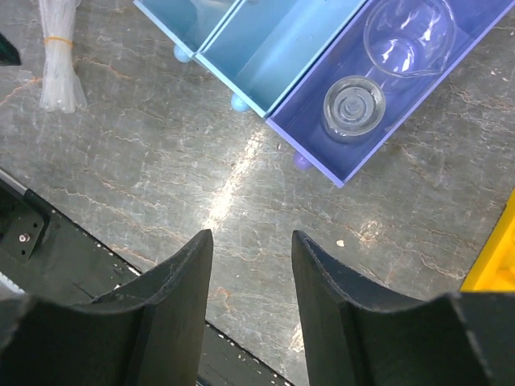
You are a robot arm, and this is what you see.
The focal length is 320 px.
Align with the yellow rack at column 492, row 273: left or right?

Right

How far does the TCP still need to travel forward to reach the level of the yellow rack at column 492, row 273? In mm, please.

34 mm

